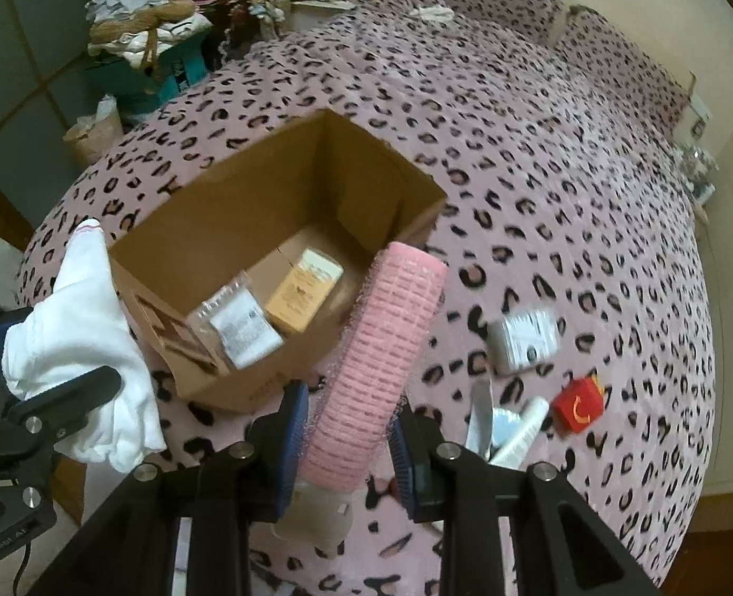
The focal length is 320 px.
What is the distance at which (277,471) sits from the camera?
2.73 inches

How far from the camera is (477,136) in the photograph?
0.507 meters

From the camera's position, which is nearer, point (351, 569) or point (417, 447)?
point (417, 447)

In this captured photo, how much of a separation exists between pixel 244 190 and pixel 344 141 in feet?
0.330

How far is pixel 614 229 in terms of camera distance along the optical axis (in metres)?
0.467

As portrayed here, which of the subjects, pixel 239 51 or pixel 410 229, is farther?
pixel 239 51

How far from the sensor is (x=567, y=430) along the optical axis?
0.320 metres

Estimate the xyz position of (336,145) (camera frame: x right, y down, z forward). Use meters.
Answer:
(-0.026, -0.139, 0.272)

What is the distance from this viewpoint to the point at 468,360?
0.343m

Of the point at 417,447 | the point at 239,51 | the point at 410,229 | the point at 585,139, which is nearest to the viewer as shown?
the point at 417,447

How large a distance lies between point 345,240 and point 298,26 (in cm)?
163.5

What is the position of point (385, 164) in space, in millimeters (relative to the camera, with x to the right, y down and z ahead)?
(17, -109, 250)

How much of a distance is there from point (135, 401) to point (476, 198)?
1.505 feet

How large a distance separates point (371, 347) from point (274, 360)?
0.142 meters

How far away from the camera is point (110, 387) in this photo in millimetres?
97

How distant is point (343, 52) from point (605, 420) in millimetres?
889

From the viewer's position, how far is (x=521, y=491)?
0.065 meters

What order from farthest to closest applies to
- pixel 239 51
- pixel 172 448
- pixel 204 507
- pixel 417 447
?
pixel 239 51, pixel 172 448, pixel 417 447, pixel 204 507

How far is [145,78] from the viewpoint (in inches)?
27.08

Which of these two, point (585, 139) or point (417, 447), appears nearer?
point (417, 447)

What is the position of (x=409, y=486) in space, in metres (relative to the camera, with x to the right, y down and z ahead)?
(0.011, 0.047, 0.071)

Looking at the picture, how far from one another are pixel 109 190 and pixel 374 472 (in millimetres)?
585

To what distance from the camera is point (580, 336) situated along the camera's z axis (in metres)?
0.360
